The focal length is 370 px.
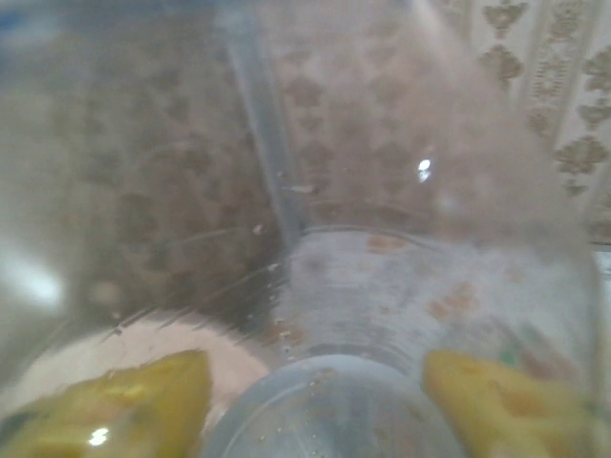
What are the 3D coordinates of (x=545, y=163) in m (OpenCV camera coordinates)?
(0.375, -0.104, 0.583)

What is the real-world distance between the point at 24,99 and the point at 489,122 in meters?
0.594

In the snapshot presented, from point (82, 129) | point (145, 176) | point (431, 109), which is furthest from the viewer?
point (431, 109)

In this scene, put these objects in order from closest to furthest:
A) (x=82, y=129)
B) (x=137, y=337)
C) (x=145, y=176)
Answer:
(x=137, y=337), (x=82, y=129), (x=145, y=176)

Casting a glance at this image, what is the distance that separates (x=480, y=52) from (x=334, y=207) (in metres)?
0.386

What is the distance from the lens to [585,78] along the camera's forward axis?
487mm

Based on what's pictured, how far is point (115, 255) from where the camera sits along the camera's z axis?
39.6 cm

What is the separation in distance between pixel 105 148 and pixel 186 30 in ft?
0.666

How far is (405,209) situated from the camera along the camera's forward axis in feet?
2.399

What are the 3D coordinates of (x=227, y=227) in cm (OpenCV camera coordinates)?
(-13.2, -0.3, 60.5)

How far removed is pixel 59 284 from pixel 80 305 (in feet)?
0.109

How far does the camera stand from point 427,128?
609 mm

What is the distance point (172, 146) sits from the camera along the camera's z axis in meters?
0.466

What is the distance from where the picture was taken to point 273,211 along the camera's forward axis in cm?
76.3

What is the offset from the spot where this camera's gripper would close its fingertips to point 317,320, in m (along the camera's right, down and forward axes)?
(0.012, 0.115, 0.521)

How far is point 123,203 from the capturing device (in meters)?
0.401

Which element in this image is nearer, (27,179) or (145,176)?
(27,179)

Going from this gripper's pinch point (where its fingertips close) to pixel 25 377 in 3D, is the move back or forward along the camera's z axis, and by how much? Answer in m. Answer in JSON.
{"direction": "forward", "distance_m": 0.180}

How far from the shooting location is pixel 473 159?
0.630 meters

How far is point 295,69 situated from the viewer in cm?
59.6

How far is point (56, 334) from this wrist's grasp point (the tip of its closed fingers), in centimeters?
34.7

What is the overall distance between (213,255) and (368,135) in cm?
32.9

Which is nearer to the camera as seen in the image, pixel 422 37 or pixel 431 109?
pixel 422 37

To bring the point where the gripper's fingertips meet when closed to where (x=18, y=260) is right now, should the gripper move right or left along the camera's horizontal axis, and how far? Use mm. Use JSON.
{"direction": "left", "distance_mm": 241}

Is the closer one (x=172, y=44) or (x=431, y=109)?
(x=172, y=44)

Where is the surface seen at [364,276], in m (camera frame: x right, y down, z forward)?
(0.099, 0.083, 0.665)

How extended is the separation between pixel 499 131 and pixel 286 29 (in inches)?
14.54
